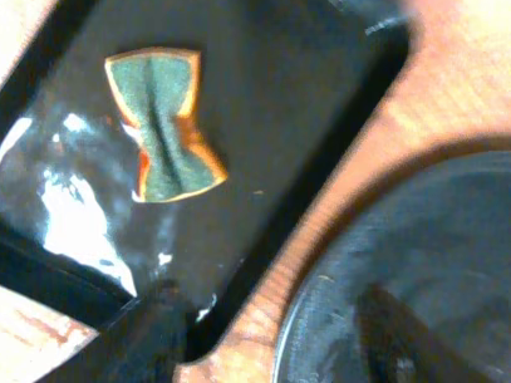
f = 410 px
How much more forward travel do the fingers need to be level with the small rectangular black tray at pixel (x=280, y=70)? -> 20.8 centimetres.
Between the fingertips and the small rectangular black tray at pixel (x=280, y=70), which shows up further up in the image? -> The small rectangular black tray at pixel (x=280, y=70).
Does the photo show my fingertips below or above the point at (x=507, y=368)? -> Above.
